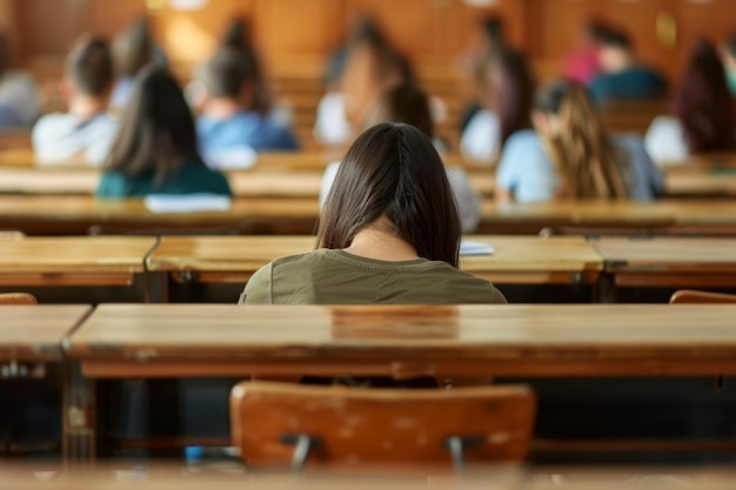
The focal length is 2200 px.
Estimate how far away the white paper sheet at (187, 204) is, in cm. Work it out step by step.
Opposite edges: (144, 204), (231, 202)
Real size ≈ 30.9 cm
Size in the image = √((231 − 144)² + (204 − 202)²) = 87 px
Distance from the camera = focal length × real size ÷ size in the image = 2200 × 30.9 ÷ 87 = 781.4 cm
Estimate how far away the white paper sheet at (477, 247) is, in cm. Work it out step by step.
Opposite edges: (459, 249), (494, 249)
Real size ≈ 9.7 cm
Size in the image = 494 − 459 = 35 px
Distance from the camera = focal length × real size ÷ size in the image = 2200 × 9.7 ÷ 35 = 609.7 cm
